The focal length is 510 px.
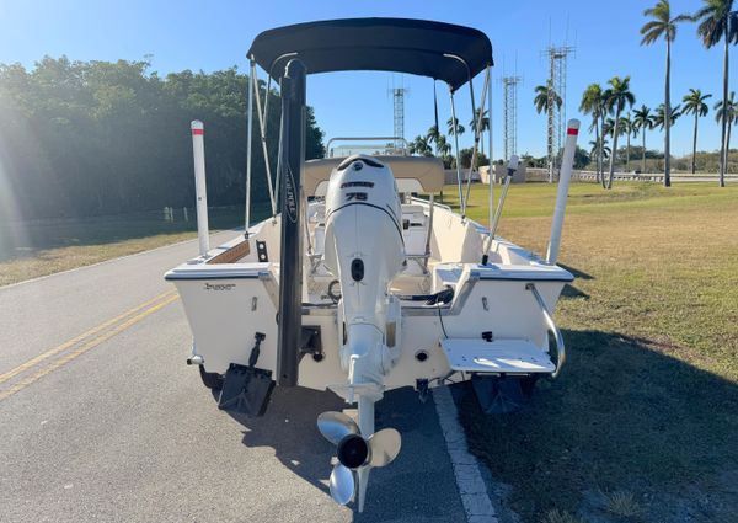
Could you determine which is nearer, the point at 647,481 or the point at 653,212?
the point at 647,481

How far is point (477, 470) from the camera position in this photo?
120 inches

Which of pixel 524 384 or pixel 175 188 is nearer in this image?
pixel 524 384

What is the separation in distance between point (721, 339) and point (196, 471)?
4.92 metres

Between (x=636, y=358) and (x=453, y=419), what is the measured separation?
2.00 meters

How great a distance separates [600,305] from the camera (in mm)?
6367

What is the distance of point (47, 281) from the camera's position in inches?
385

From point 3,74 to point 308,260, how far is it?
31.5 meters

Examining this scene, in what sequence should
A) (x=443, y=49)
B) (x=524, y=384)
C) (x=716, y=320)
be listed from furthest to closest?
(x=716, y=320) > (x=443, y=49) > (x=524, y=384)

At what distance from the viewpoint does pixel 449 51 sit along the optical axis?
4.31 metres

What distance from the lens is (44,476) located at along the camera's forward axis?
10.3 feet

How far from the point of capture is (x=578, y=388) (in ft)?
13.3

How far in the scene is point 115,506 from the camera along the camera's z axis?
9.31ft

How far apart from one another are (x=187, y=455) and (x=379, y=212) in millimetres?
2074

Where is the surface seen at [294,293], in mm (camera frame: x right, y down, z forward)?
(-368, 158, 2529)

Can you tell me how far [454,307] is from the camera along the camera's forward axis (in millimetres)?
3211

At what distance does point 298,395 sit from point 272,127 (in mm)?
28976

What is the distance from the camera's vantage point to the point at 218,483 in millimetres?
3039

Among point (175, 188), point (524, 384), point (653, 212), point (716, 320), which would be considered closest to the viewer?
point (524, 384)

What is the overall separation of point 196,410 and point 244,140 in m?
32.8

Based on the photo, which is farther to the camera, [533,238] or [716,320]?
[533,238]

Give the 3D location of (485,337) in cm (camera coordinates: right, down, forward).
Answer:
(74, 48, 324)

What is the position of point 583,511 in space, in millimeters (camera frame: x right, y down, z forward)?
(1099, 1278, 2621)
